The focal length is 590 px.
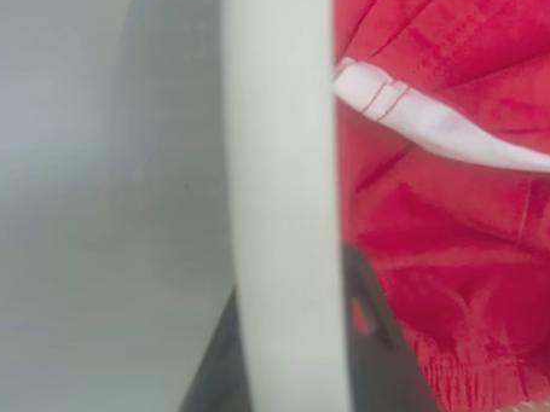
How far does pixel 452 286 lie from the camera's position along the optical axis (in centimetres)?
19.8

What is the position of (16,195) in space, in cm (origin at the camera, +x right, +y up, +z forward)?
(-9.0, 0.4, 21.3)

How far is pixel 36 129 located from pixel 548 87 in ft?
0.548

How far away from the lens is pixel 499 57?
0.179m

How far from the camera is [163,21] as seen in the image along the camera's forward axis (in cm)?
21.2

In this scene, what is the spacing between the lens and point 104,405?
231 millimetres

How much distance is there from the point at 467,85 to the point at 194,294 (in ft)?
0.414

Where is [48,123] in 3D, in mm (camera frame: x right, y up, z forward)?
(-78, 28, 211)

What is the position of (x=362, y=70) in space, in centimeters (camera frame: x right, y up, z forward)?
(2.5, 3.9, 17.1)

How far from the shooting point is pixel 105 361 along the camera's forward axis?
228 mm

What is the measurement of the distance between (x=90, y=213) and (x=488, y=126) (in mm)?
140

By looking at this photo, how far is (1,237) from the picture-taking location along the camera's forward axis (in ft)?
0.703

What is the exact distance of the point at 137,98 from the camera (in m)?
0.215

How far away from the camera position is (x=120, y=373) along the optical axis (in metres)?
0.230

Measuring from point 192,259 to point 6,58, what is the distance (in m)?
0.094

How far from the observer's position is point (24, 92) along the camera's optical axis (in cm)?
20.8

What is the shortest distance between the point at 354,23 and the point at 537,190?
7.8 cm

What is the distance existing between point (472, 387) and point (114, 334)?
5.17 inches
